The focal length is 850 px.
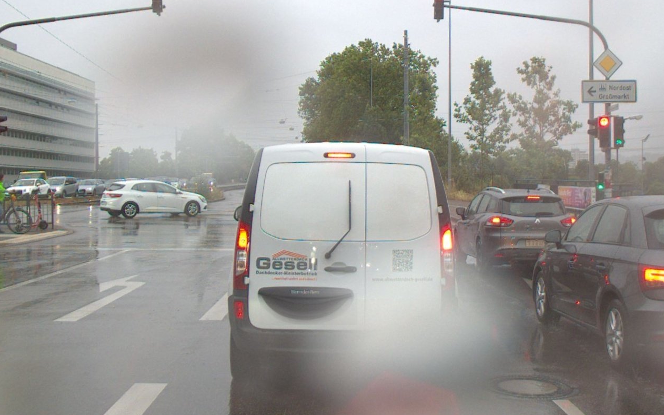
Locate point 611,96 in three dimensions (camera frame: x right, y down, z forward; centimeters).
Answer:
(775, -293, 2317)

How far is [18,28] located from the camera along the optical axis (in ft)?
76.7

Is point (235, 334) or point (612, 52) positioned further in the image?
point (612, 52)

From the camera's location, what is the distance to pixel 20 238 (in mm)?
22511

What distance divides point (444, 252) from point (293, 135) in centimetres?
138

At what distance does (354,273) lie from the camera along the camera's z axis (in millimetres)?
6162

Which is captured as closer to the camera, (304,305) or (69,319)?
(304,305)

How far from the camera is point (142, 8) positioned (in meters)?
23.2

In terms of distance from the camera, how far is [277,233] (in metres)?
6.21

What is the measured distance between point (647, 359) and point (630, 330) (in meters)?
0.32

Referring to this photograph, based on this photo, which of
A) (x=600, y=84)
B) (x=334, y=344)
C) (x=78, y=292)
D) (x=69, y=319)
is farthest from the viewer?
(x=600, y=84)

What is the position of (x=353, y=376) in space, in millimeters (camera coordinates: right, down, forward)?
(151, 1132, 6019)

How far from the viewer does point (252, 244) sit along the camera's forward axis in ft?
20.2

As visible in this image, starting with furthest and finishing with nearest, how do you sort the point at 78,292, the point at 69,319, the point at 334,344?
1. the point at 78,292
2. the point at 69,319
3. the point at 334,344

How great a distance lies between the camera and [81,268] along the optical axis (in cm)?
1506

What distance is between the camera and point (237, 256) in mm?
6181

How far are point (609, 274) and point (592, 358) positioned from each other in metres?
1.13

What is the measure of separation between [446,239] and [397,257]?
377 millimetres

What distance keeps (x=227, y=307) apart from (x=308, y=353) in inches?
26.0

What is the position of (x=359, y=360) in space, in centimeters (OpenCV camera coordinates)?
(20, 104, 608)

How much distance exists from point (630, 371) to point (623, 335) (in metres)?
0.31

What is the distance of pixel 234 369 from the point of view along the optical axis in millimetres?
6060

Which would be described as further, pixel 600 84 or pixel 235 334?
pixel 600 84
